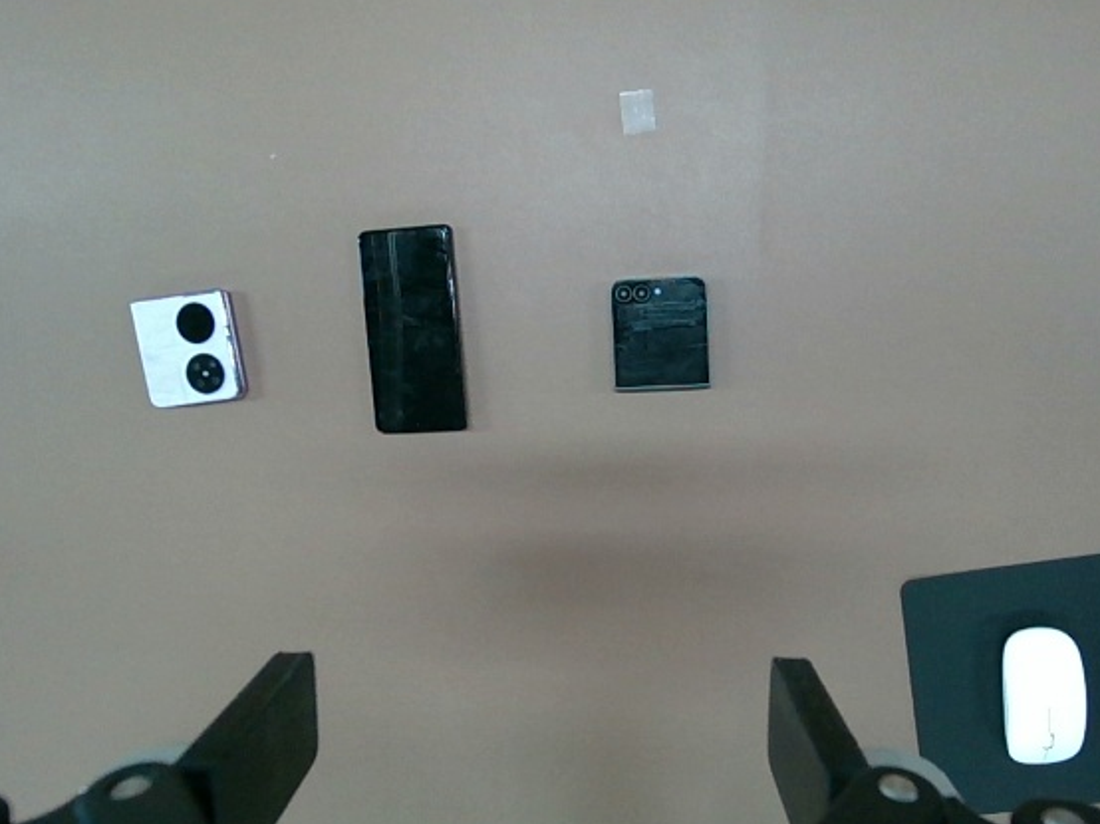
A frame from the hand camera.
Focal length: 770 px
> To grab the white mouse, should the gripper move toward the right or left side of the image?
right
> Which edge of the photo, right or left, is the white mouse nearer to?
right
